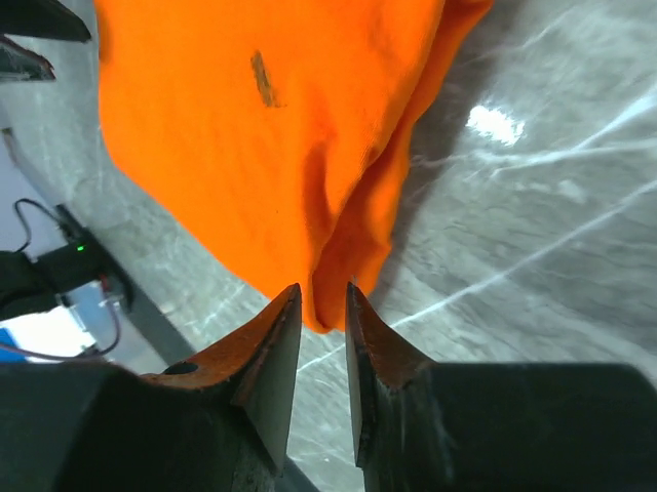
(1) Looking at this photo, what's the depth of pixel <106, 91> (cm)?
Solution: 24.3 cm.
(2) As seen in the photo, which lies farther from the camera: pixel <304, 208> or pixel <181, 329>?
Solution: Pixel <181, 329>.
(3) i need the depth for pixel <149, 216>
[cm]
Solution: 38.5 cm.
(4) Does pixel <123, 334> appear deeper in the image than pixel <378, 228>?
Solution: Yes.
